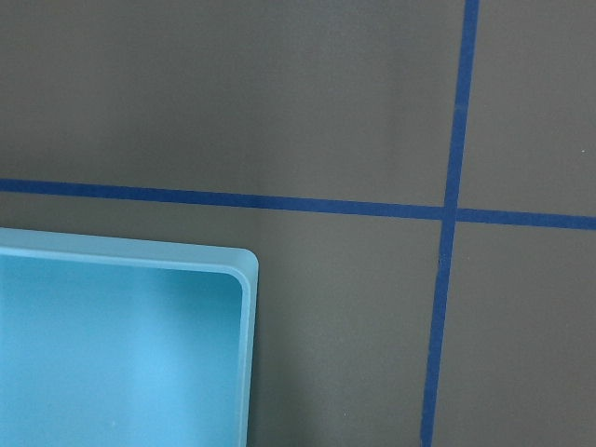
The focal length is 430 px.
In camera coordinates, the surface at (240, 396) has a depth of 29.6 centimeters.
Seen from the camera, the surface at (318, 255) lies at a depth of 34.0 centimeters.
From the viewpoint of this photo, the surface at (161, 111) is 33.0 centimeters away.
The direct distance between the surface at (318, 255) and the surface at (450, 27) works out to 19.7 centimeters.
